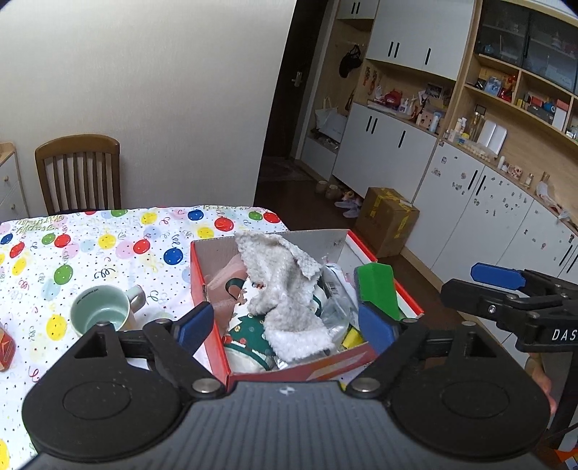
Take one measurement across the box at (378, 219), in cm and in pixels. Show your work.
True span ~ 40.8 cm
Edge pixels: (360, 210), (409, 235)
Span in the image = sqrt((409 - 360)**2 + (235 - 210)**2) = 55 px
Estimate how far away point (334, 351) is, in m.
0.27
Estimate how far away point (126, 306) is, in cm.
29.0
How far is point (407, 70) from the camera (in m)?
1.73
